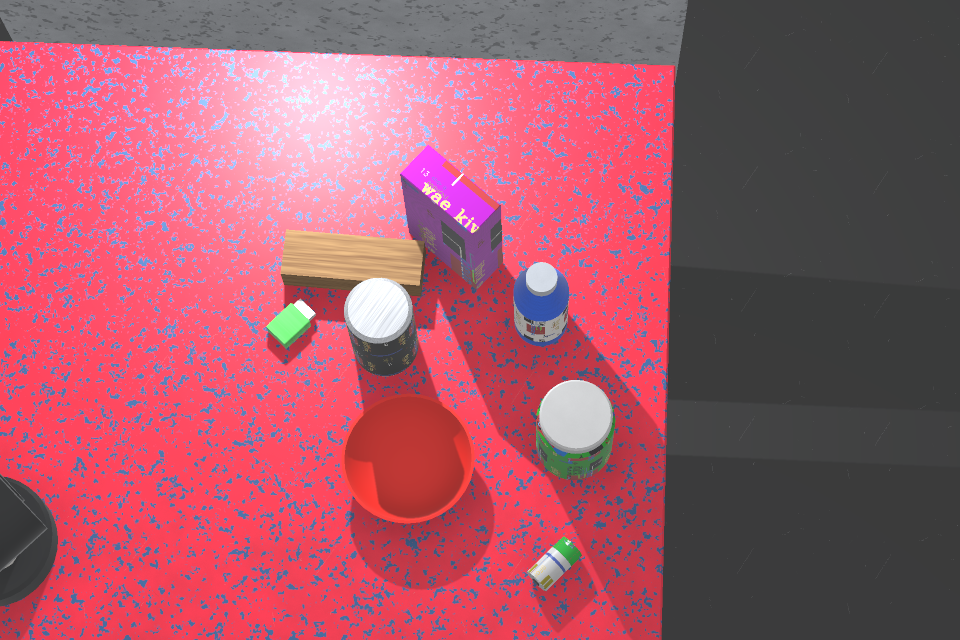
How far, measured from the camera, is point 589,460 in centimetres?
208.5

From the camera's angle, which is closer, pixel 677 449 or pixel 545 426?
pixel 545 426

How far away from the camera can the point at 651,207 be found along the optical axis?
224.3 centimetres

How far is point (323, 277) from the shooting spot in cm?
219.1

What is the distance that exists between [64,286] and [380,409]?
35.6cm

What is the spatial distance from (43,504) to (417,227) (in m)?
0.458

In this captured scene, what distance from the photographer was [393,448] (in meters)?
2.168

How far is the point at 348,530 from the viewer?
2148 mm

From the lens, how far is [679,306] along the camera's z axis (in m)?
3.128

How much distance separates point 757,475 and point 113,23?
45.47 inches

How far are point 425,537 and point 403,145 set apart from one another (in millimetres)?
415

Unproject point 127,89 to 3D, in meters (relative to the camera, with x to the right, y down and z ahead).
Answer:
(-0.370, -0.242, 2.295)

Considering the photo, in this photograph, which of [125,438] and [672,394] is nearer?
[125,438]

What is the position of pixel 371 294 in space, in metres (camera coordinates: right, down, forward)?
(-0.104, -0.024, 2.093)

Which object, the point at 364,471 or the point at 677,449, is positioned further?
the point at 677,449

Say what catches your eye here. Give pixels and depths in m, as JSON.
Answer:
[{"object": "jar", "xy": [575, 430], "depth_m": 2.056}, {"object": "battery", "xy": [554, 563], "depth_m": 2.108}]

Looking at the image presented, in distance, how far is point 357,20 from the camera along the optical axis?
2371 mm

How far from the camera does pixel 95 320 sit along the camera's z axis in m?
2.219
